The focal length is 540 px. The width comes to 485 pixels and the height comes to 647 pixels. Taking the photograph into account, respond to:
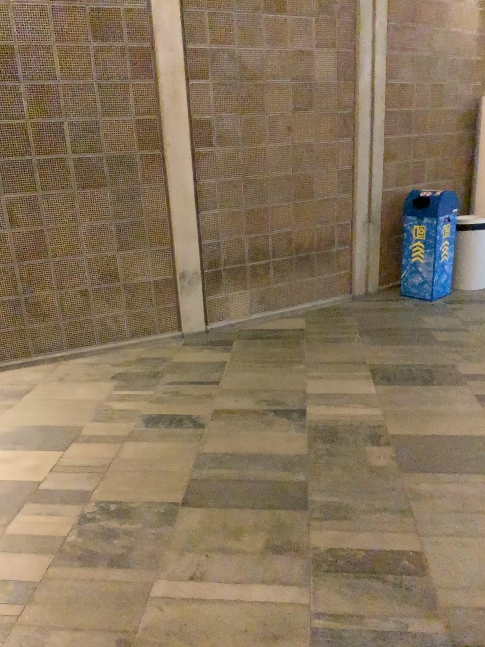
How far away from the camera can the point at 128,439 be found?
3111 mm

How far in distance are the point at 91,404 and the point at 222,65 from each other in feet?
9.29

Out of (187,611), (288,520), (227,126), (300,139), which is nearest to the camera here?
(187,611)

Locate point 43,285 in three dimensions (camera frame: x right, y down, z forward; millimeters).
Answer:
(-1554, -241, 4191)

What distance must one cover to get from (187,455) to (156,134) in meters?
2.54

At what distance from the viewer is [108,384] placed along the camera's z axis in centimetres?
386

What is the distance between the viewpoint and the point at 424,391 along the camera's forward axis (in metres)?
3.47

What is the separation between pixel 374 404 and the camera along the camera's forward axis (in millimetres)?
3355

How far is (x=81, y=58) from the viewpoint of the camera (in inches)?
152

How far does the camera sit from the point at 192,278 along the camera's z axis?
4.66m

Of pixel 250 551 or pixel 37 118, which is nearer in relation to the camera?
pixel 250 551

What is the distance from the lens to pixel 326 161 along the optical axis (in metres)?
4.99

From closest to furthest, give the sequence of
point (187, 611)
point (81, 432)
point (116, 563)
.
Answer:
1. point (187, 611)
2. point (116, 563)
3. point (81, 432)

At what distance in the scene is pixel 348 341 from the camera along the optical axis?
14.4 feet

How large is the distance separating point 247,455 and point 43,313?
7.34 feet

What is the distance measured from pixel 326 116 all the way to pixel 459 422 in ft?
10.0

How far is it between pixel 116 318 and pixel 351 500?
269 cm

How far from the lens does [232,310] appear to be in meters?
4.94

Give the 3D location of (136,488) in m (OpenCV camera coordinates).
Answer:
(-0.52, 0.85, 2.66)

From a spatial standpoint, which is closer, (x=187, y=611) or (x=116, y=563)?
(x=187, y=611)

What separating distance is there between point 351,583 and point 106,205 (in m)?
3.25

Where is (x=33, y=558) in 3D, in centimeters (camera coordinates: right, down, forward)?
(-87, 101, 222)

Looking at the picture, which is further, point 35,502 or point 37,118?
point 37,118
